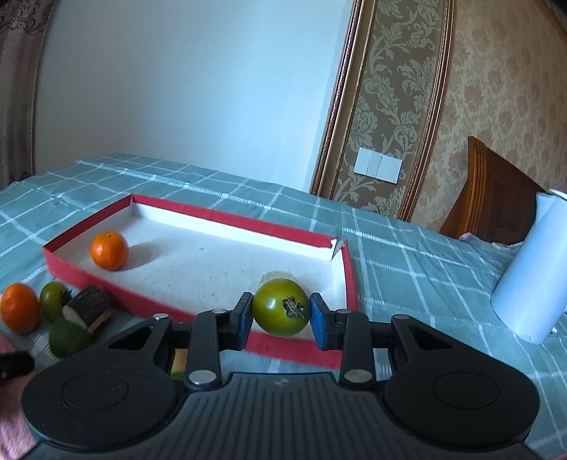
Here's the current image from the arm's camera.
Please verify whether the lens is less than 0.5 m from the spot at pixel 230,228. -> Yes.
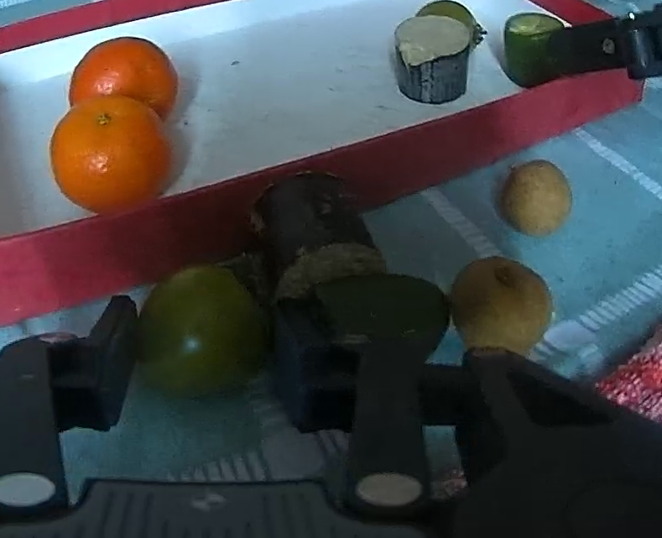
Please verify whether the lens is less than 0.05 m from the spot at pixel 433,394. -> No.
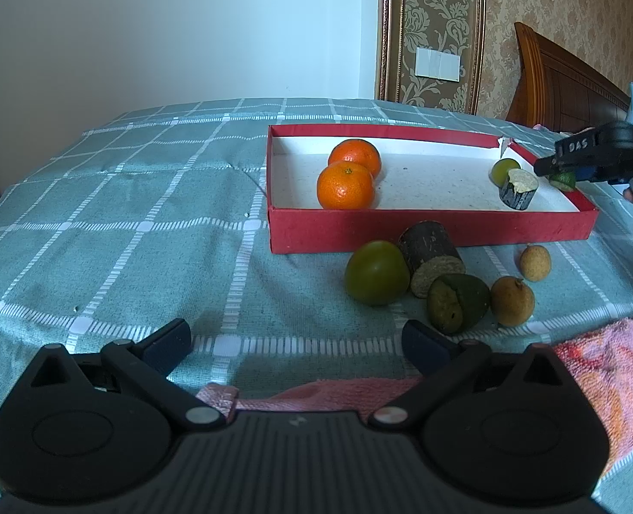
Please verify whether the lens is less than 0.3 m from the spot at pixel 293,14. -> No.
